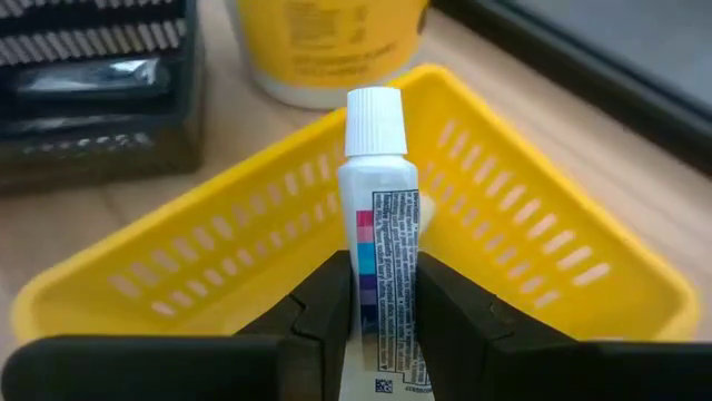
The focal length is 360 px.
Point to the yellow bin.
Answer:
(534, 146)

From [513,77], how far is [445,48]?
0.145 ft

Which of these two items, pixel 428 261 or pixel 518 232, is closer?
pixel 428 261

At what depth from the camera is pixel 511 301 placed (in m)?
0.149

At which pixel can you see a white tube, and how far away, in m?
(378, 167), 0.092 m

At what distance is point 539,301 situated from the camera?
13.9 cm

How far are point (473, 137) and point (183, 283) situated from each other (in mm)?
119

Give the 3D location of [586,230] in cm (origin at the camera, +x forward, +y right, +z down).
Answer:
(11.4, 7.4, 0.8)

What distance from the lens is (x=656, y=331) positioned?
0.095 m

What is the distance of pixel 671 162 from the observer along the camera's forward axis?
0.610 feet

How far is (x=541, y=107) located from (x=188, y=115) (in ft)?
0.594

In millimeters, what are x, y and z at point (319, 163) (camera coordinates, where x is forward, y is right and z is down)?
(132, -12, -15)

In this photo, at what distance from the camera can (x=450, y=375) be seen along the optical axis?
76mm

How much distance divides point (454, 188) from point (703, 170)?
5.38 inches

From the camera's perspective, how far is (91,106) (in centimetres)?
19.2

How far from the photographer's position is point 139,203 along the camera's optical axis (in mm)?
173

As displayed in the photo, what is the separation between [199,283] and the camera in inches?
5.32

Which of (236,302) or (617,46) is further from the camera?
(617,46)

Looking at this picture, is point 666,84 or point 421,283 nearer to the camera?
point 421,283
